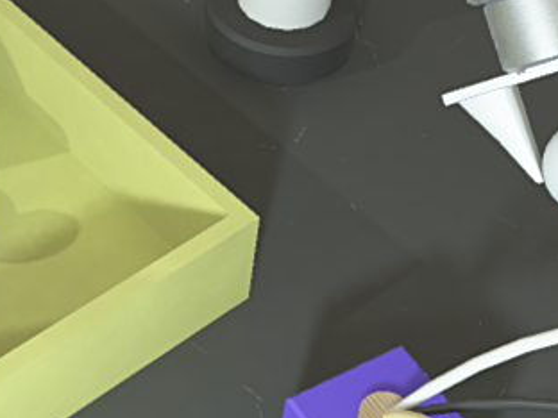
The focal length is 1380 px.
Question: What's the range from the camera to pixel column 99, row 161?
Answer: 89.2 cm

Question: checking depth order, pixel column 449, row 72 or pixel column 208, row 272 nearer the camera?
Answer: Pixel column 208, row 272

Question: Out of pixel column 521, row 31 and pixel column 355, row 20, which one is the farther away?
Answer: Pixel column 355, row 20

Question: Check whether the distance from the camera to pixel column 70, row 86 exceeds 200 cm. (Y/N)
Answer: N

Question: In this picture, how far from the camera is pixel column 297, row 22?
Answer: 97.1 cm

Question: Not the pixel distance, the real one: how far is pixel column 297, row 22 from pixel column 70, row 86?
Answer: 18.4 cm

